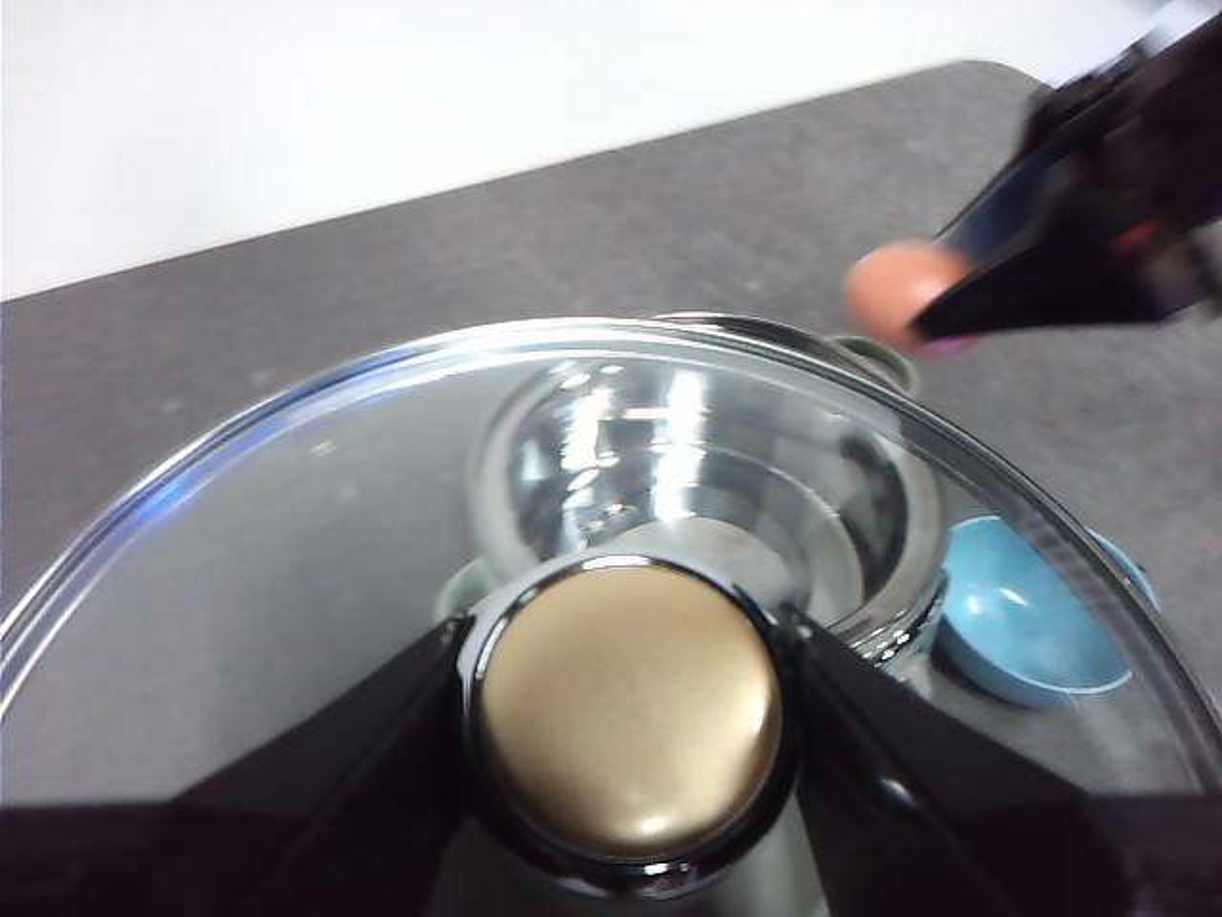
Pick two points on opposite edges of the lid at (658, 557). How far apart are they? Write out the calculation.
Real size ≈ 19.9 cm
Edges: (56, 564), (1104, 552)
Apparent size = √((1104 - 56)² + (564 - 552)²) = 1048 px
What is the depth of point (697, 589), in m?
0.111
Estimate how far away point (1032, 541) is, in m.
0.176
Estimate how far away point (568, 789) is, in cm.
9.5
